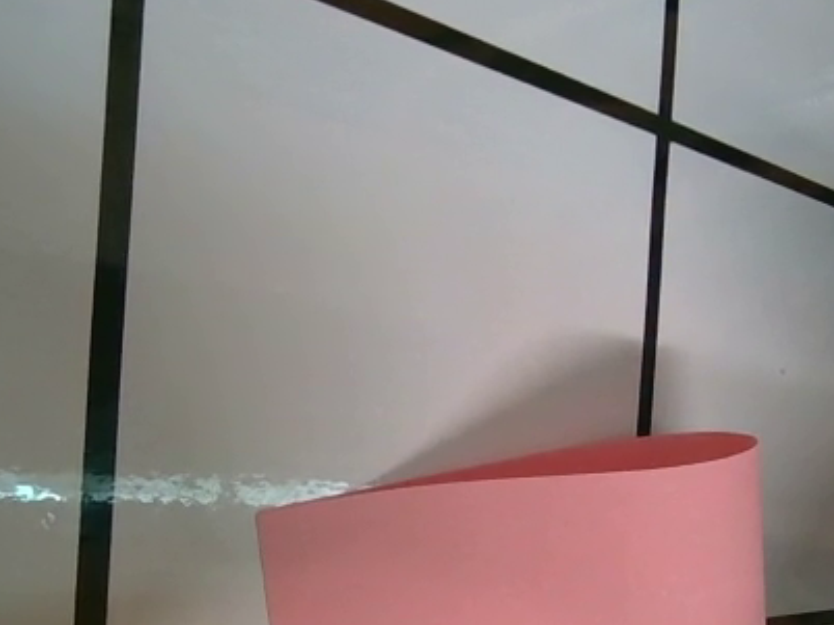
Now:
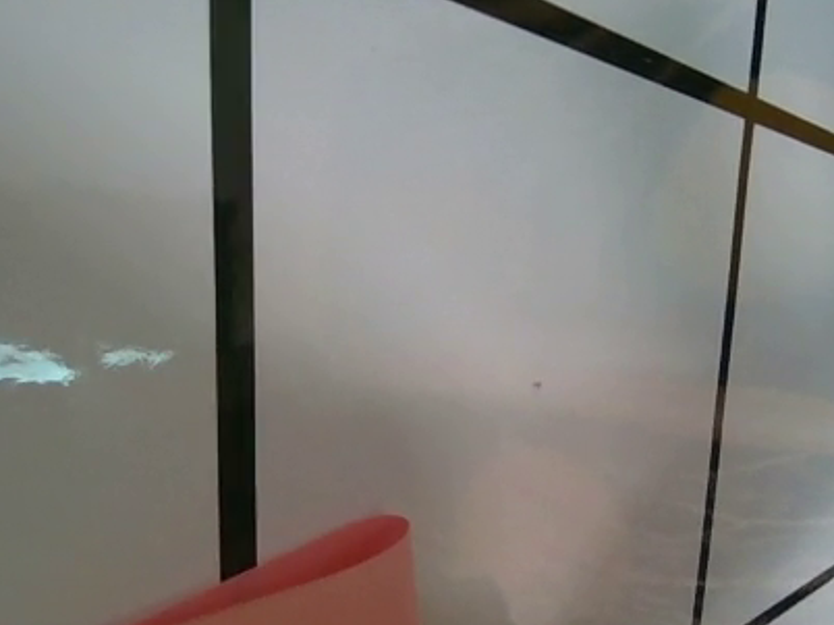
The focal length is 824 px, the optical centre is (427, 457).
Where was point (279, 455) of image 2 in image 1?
[663, 371]
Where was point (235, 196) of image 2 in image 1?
[656, 250]
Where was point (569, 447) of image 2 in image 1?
[800, 414]
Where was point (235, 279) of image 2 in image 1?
[654, 285]
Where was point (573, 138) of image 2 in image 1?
[802, 239]
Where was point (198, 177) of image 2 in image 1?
[644, 240]
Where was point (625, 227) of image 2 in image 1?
[832, 292]
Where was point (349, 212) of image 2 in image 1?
[698, 263]
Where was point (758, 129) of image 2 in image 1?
out of view
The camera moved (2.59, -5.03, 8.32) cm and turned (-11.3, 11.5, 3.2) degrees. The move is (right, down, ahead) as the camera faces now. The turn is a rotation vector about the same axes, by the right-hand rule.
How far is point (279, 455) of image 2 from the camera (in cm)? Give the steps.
In image 1: (663, 371)
Lens distortion: small
Corrected for the turn = (663, 371) rotated by (11.3, -11.5, -3.2) degrees = (488, 198)
Shift in y = 198 - 455 = -257 px
Pixels from centre = 198 - 457 = -259 px
Depth = (focal length * move down - pixels from centre * move ahead) / shift = (824 * (-5.03) - (-259) * 8.32) / (-257) = (-4144.72 - (-2154.88)) / (-257) = -1989.84 / (-257) = 7.7 cm
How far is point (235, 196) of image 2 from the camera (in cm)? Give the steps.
In image 1: (656, 250)
Lens distortion: small
Corrected for the turn = (656, 250) rotated by (11.3, -11.5, -3.2) degrees = (478, 67)
Shift in x = 478 - 235 = 243 px
Pixels from centre = 478 - 427 = 51 px
Depth = (focal length * move right - pixels from centre * move ahead) / shift = (824 * 2.59 - 51 * 8.32) / 243 = (2134.16 - 424.32) / 243 = 1709.84 / 243 = 7.0 cm
